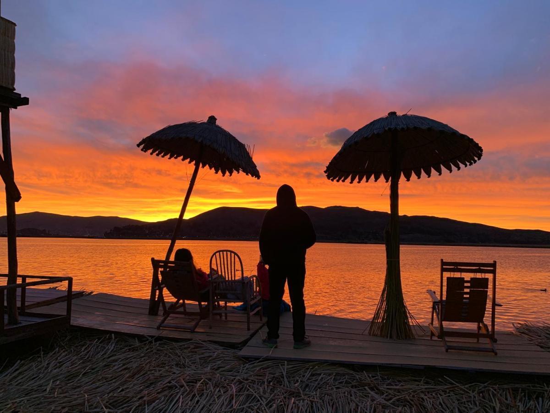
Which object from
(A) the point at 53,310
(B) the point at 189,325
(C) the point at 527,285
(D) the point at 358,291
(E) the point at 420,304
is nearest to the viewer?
(B) the point at 189,325

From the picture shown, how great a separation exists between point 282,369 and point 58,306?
5.45 metres

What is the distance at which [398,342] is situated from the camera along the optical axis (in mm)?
5129

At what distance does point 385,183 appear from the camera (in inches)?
259

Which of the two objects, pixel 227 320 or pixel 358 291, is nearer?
pixel 227 320

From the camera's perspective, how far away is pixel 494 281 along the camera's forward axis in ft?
15.3

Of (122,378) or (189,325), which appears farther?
(189,325)

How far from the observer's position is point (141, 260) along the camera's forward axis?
49125mm

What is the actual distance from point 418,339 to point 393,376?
1374 millimetres

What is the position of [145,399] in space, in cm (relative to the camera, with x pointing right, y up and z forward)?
(-128, -190, 365)

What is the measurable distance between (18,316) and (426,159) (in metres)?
6.68

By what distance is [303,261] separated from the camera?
4.89m

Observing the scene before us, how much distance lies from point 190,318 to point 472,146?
5271mm

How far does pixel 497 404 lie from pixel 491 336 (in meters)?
1.17

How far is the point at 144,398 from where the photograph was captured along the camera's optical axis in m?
3.69

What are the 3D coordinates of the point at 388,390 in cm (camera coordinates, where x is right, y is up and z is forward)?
(119, -192, 388)

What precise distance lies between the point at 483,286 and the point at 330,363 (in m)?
2.17

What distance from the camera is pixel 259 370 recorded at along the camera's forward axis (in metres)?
4.17

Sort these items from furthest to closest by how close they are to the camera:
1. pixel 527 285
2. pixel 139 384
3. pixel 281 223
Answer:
pixel 527 285, pixel 281 223, pixel 139 384

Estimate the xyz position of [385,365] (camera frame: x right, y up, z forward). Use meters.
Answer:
(1.26, -1.81, 4.22)

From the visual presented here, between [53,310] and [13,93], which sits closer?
[13,93]

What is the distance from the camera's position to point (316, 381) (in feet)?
13.0

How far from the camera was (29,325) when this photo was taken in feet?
15.5
